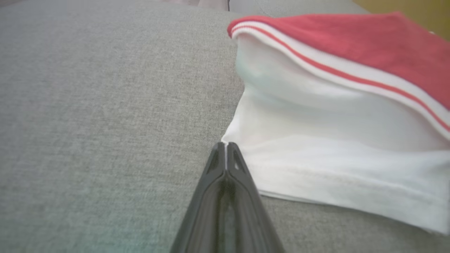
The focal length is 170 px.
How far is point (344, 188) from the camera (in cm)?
8.8
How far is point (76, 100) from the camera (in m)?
0.104
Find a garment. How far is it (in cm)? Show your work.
Position in the image: (338, 129)
Opposite edges: (336, 15), (336, 205)
Apparent size = 205 - 15 = 190 px
Physical size ~ 10.9 cm
Depth = focal length * physical size / apparent size = 170 * 10.9 / 190 = 9.8 cm
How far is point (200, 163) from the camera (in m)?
0.092
